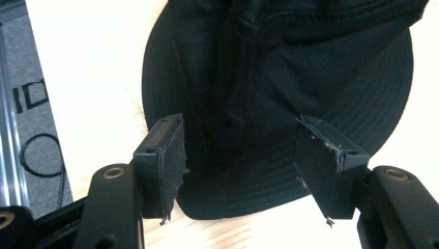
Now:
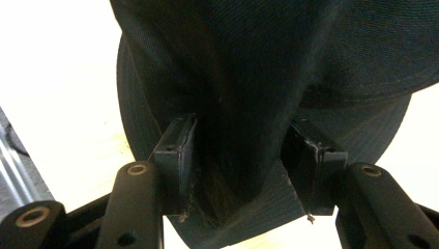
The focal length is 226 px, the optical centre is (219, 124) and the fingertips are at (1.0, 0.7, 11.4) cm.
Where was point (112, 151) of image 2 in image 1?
[126, 116]
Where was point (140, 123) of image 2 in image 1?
[156, 96]
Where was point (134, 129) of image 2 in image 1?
[150, 99]
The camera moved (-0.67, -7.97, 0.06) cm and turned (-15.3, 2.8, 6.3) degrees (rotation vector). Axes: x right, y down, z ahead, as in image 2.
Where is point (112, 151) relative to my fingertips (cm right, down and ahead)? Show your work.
Match in image 1: (126, 116)
Lens distortion: small
Without the rotation = (126, 116) rotated by (15.3, -2.8, -6.3) degrees = (105, 65)
Parallax in y = 65 - 151 = -86 px
Pixels from centre = 65 - 124 = -59 px
Depth = (focal length * move down - pixels from centre * move ahead) / parallax = (226 * (-7.97) - (-59) * 0.06) / (-86) = (-1801.22 - (-3.54)) / (-86) = -1797.68 / (-86) = 20.9 cm
Right of the camera = (x - centre x) * depth / focal length = (112 - 219) * 20.9 / 226 = -9.9 cm
Down from the camera = (y - centre y) * depth / focal length = (151 - 124) * 20.9 / 226 = 2.5 cm
From the fingertips = (right, down, depth) - fingertips = (-9.9, 2.5, 20.9) - (1.0, 0.7, 11.4) = (-10.9, 1.8, 9.5) cm
If I closed now, would that point be between the fingertips? no
